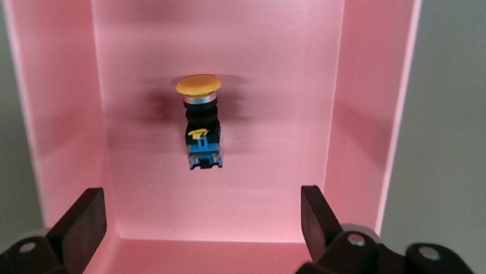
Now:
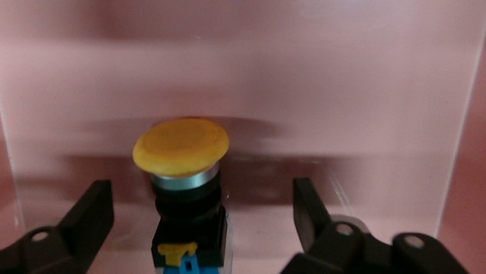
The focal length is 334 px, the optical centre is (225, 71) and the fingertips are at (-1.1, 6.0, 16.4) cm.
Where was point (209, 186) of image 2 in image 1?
[213, 103]
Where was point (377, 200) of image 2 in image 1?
[297, 115]
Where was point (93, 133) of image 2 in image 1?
[150, 85]
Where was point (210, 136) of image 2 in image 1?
[212, 80]
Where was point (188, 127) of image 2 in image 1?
[201, 78]
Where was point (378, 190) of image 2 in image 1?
[297, 110]
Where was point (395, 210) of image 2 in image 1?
[307, 120]
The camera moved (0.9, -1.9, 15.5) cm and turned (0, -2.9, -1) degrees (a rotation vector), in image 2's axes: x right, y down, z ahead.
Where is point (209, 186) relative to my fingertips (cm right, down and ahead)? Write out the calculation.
In image 1: (213, 103)
Lens distortion: small
With the camera's turn undone = (213, 103) rotated by (0, 2.9, 1) degrees = (229, 103)
Disparity in y = 103 − 186 = -83 px
Pixels from centre = 103 − 71 = 32 px
Depth = (focal length × move down − pixels from centre × move ahead) ÷ disparity = (334 × (-1.9) − 32 × 15.5) ÷ (-83) = (-634.6 − 496) ÷ (-83) = -1130.6 ÷ (-83) = 13.6 cm
Right of the camera = (x − centre x) × depth ÷ focal length = (209 − 225) × 13.6 ÷ 334 = -0.7 cm
Down from the camera = (y − centre y) × depth ÷ focal length = (186 − 71) × 13.6 ÷ 334 = 4.7 cm
Offset = (right, down, depth) − fingertips = (-0.7, 4.7, 13.6) − (-1.1, 6.0, 16.4) = (0.4, -1.3, -2.8) cm
Would closing now pinch that exact spot? maybe
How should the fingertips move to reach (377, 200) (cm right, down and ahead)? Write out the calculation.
In image 1: (297, 115)
Lens distortion: small
With the camera's turn undone = (297, 115) rotated by (0, 2.9, 1) degrees = (314, 117)
Disparity in y = 117 − 200 = -83 px
Pixels from centre = 117 − 71 = 46 px
Depth = (focal length × move down − pixels from centre × move ahead) ÷ disparity = (334 × (-1.9) − 46 × 15.5) ÷ (-83) = (-634.6 − 713) ÷ (-83) = -1347.6 ÷ (-83) = 16.2 cm
Right of the camera = (x − centre x) × depth ÷ focal length = (377 − 225) × 16.2 ÷ 334 = 7.4 cm
Down from the camera = (y − centre y) × depth ÷ focal length = (200 − 71) × 16.2 ÷ 334 = 6.3 cm
Offset = (right, down, depth) − fingertips = (7.4, 6.3, 16.2) − (-1.1, 6.0, 16.4) = (8.5, 0.3, -0.2) cm
Would closing now pinch that exact spot? no
